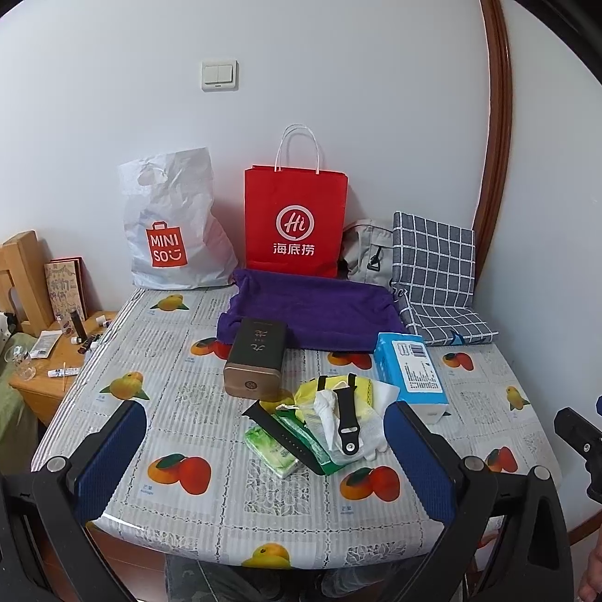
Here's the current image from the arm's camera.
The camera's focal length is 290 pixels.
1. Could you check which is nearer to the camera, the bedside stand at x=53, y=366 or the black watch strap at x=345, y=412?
The black watch strap
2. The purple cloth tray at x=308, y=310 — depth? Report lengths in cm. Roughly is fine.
Roughly 61 centimeters
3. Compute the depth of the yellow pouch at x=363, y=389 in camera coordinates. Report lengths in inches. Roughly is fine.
Roughly 14 inches
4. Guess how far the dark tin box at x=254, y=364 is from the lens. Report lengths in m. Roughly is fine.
Roughly 0.39 meters
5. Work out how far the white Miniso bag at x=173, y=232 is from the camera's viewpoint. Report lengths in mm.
Roughly 537 millimeters
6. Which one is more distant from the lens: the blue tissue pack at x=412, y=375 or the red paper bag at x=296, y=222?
The red paper bag
